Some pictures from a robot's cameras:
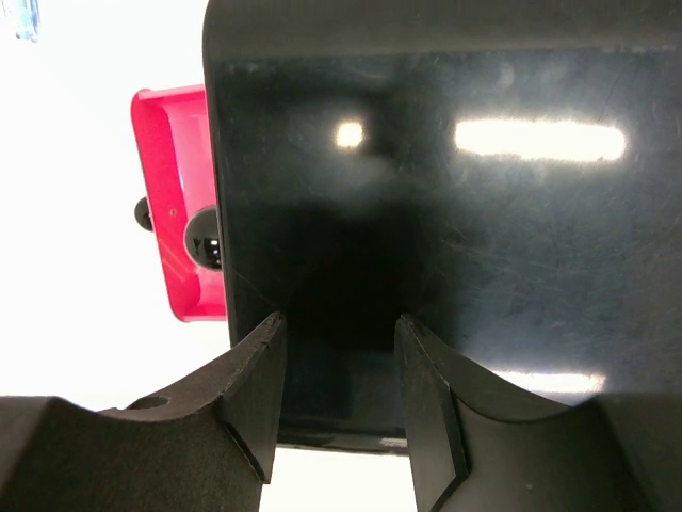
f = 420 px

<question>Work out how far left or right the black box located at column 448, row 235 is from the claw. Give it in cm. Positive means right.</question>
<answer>+3.6</answer>
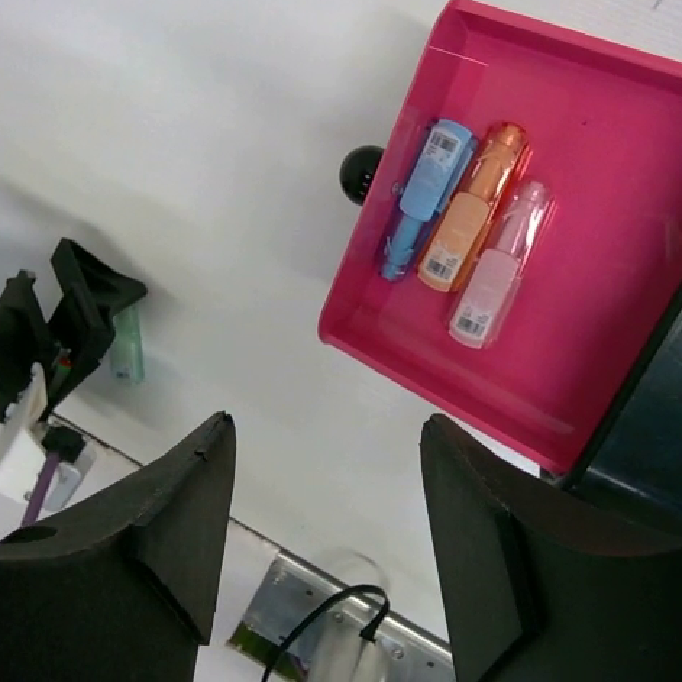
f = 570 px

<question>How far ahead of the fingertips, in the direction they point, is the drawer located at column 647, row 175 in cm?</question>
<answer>13.5</answer>
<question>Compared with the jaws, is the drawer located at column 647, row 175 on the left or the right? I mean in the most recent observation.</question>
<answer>right</answer>
